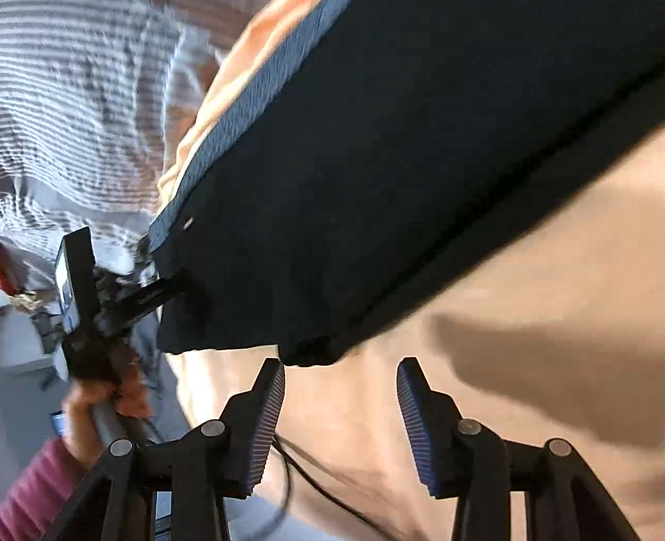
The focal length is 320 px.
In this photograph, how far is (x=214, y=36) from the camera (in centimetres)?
19.9

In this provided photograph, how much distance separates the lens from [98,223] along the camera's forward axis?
410 mm

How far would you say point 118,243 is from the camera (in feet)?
1.541

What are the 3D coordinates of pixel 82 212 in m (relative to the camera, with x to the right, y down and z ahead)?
(-0.384, -0.092, 0.374)

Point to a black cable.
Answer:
[326,494]

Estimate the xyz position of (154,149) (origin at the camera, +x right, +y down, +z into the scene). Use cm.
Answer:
(-20.6, -14.1, 30.8)

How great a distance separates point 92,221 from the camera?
1.315 feet

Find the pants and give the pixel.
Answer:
(425, 140)

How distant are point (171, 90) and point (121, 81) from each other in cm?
5.5

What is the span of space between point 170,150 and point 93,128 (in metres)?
0.100

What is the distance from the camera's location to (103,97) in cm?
22.1

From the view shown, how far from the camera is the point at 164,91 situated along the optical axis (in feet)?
0.791

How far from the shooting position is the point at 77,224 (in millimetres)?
395

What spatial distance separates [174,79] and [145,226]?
295mm

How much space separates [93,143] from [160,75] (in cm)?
13.1

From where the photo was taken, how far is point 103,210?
1.270ft
